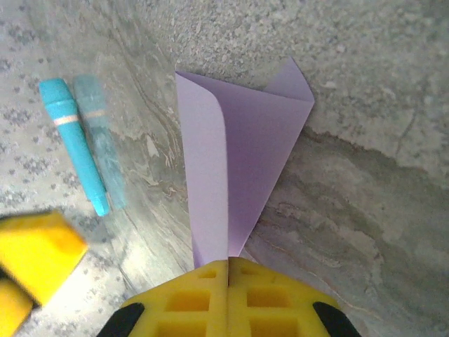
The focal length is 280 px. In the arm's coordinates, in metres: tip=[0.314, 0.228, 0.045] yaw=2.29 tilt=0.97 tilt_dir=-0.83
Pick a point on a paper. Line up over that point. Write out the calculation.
Paper: at (240, 131)
Where the gripper would land: (290, 237)
Gap right in the image ≈ -0.022 m
Gap up in the image ≈ 0.040 m
Image right, in the arm's axes = (cos(yaw), sin(yaw)) = (cos(2.29), sin(2.29)) = (-0.659, 0.752)
Image up, in the arm's axes = (-sin(yaw), cos(yaw)) = (-0.752, -0.659)
Move = gap right · image right + gap up · image up = -0.022 · (-0.659, 0.752) + 0.040 · (-0.752, -0.659) = (-0.016, -0.043) m
Goal = tip + move = (0.314, 0.228) + (-0.016, -0.043) = (0.298, 0.185) m
Length of the move = √((-0.016)² + (-0.043)²) = 0.046 m
Lined up already (within 0.02 m)? 0.046 ≥ 0.02, so no
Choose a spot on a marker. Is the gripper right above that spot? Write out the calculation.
Marker: at (59, 103)
Where the gripper would land: (290, 237)
Gap right in the image ≈ -0.443 m
Gap up in the image ≈ -0.016 m (measured in the arm's xy plane; from this camera angle, the point appears above the landing spot)
Image right, in the arm's axes = (cos(yaw), sin(yaw)) = (cos(2.29), sin(2.29)) = (-0.659, 0.752)
Image up, in the arm's axes = (-sin(yaw), cos(yaw)) = (-0.752, -0.659)
Move = gap right · image right + gap up · image up = -0.443 · (-0.659, 0.752) + (-0.016) · (-0.752, -0.659) = (0.304, -0.323) m
Goal = tip + move = (0.314, 0.228) + (0.304, -0.323) = (0.618, -0.095) m
Length of the move = √(0.304² + (-0.323)²) = 0.444 m
Lined up (within 0.02 m)? 0.444 ≥ 0.02, so no
